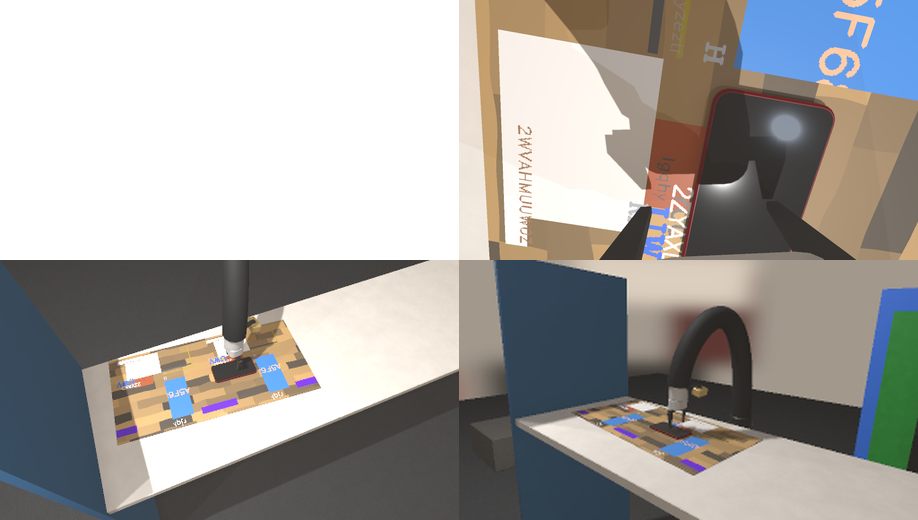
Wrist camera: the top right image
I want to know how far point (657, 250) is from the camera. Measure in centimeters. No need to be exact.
About 16 centimeters.
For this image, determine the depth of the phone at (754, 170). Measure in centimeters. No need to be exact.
About 14 centimeters.
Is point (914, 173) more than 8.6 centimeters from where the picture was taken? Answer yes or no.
Yes.
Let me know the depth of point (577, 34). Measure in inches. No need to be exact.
About 5 inches.
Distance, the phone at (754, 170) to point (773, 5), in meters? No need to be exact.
About 0.10 meters.
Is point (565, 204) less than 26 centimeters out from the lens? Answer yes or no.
Yes.
